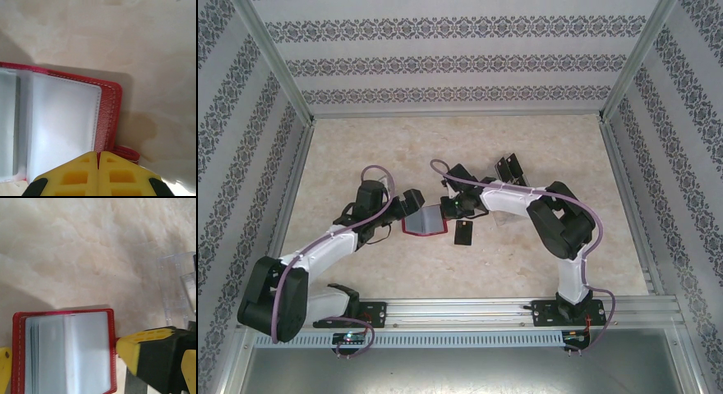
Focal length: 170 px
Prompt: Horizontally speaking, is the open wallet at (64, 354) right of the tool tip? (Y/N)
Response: N

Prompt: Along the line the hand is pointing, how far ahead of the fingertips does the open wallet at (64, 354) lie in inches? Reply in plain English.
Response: Looks like 2.2 in.

